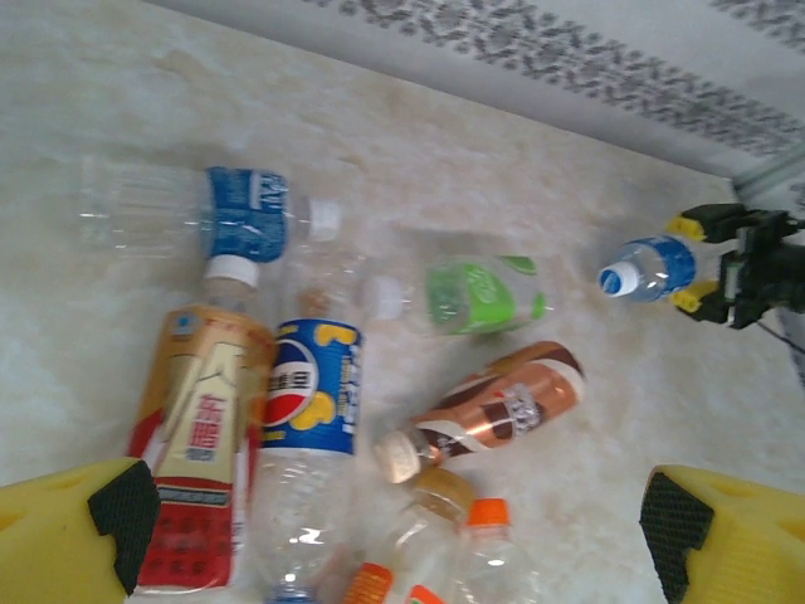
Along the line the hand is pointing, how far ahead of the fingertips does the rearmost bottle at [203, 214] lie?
Estimated 22.0 cm.
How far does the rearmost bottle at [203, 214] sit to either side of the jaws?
It comes to 11.7 cm to the left.
